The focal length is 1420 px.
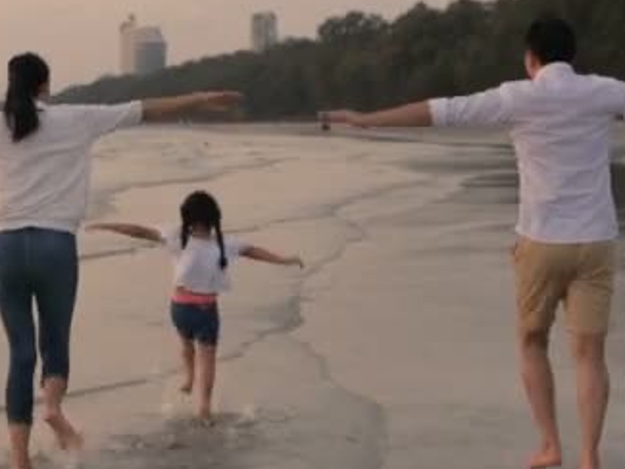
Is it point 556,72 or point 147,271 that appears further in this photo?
point 147,271

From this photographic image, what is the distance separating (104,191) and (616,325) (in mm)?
22700

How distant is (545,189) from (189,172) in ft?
118

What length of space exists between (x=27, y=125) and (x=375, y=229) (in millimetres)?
13550

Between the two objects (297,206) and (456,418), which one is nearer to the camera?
(456,418)

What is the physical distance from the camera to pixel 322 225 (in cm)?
2006

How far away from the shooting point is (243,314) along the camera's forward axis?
1129 centimetres

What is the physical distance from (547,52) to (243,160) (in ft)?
149

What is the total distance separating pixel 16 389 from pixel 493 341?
434 centimetres

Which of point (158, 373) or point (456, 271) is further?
point (456, 271)

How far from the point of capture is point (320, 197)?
27293 mm

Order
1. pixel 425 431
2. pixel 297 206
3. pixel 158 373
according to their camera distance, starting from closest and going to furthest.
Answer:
pixel 425 431 < pixel 158 373 < pixel 297 206

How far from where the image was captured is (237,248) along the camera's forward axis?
7.33 meters

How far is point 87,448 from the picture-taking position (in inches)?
266

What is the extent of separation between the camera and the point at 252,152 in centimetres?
6125

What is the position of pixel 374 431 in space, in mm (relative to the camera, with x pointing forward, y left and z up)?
(6934, -297, -956)

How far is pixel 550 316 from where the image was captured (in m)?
5.75

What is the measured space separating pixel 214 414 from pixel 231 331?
9.76ft

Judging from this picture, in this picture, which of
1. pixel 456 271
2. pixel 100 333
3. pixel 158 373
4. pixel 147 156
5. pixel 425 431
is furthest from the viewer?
pixel 147 156

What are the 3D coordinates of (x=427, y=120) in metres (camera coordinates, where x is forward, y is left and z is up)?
(5.39, -0.43, 0.43)

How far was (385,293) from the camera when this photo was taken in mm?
12247

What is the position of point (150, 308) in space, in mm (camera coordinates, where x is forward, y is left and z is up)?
(11725, 1337, -614)

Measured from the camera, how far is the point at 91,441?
695 centimetres
